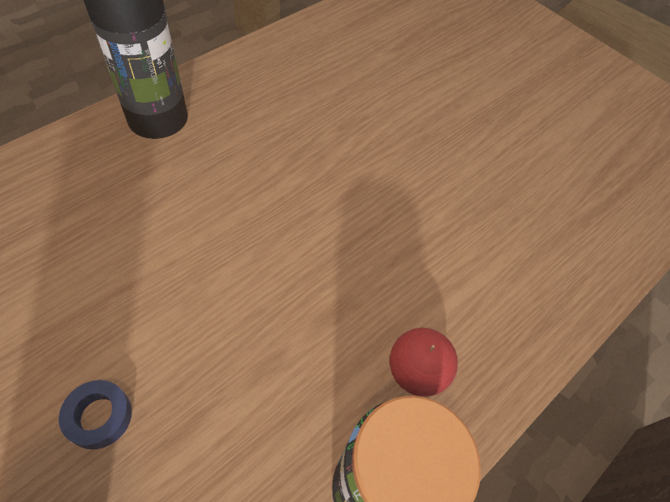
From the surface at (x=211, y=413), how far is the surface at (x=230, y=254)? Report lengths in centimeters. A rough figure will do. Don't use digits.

Seventeen centimetres.

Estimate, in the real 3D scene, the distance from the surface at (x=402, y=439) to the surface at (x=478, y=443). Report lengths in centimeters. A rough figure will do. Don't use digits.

Eighteen centimetres.

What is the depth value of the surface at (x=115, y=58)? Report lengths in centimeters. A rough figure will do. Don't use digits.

Fifty-five centimetres.

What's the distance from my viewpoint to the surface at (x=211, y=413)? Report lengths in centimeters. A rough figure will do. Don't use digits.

Forty-eight centimetres.

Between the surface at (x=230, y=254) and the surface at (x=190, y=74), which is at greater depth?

The surface at (x=190, y=74).

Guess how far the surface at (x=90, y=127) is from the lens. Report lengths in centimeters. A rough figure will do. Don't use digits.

Sixty-five centimetres.

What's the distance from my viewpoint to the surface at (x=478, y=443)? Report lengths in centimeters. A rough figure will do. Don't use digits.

Forty-nine centimetres.

